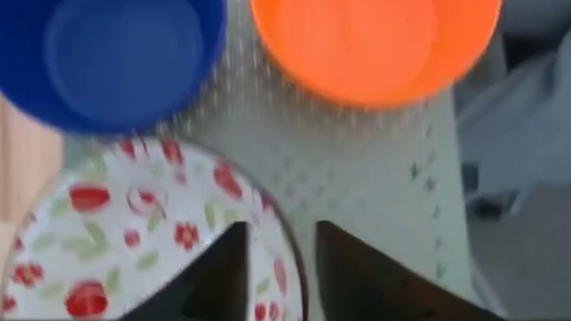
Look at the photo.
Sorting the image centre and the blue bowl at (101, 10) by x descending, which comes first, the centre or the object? the centre
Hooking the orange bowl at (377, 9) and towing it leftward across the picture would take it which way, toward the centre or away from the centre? toward the centre
